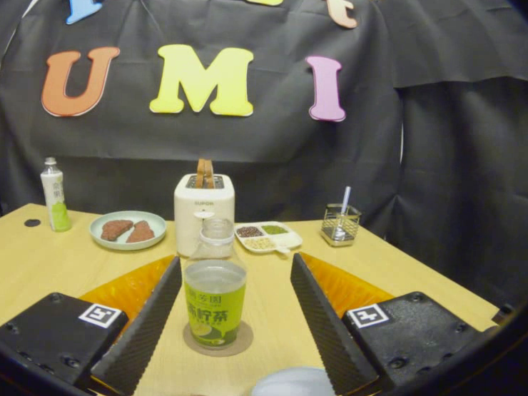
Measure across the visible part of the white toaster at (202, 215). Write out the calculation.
Real span ≈ 11.9 cm
Edge pixels: (174, 215), (233, 215)
Span in pixels = 233 - 174 = 59 px
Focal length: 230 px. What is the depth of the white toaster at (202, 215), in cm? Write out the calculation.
Distance from the camera = focal length × real span / span in pixels = 230 × 11.9 / 59 = 46.4 cm
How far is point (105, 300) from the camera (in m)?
0.08
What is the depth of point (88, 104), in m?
0.64
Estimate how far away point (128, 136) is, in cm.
68.0
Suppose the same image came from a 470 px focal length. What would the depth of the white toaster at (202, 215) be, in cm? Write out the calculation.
Distance from the camera = focal length × real span / span in pixels = 470 × 11.9 / 59 = 94.8 cm
